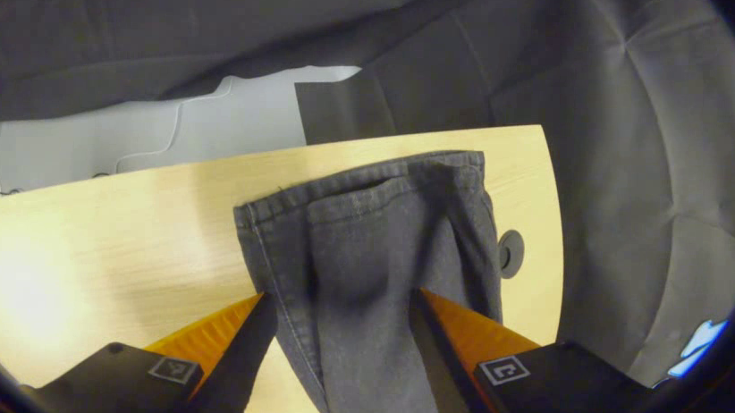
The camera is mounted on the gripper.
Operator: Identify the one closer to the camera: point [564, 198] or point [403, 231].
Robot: That's point [403, 231].
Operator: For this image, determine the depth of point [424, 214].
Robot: About 19.5cm.
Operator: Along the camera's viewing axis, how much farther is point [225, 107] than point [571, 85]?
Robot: My estimate is 49.4cm.
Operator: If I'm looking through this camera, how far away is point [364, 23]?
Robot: It's about 68.9cm away.
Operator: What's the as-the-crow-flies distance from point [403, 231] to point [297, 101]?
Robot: That's roughly 110.6cm.
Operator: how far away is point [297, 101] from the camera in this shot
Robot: Estimated at 110.9cm.
